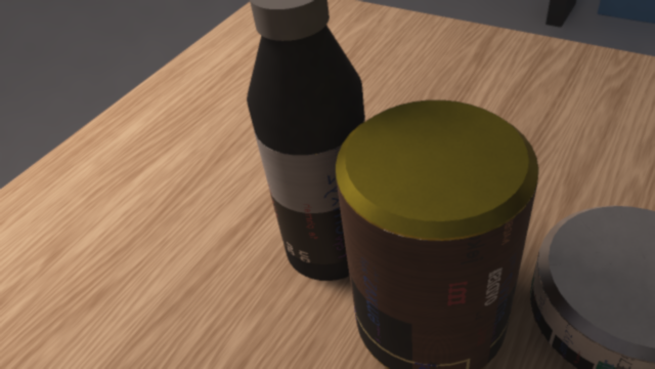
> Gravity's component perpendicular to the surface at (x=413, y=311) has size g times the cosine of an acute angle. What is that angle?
90°
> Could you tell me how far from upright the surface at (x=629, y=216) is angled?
90°
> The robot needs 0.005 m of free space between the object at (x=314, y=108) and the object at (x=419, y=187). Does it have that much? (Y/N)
Y
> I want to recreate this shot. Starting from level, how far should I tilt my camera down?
44°
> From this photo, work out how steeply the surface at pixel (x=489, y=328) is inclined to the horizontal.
90°
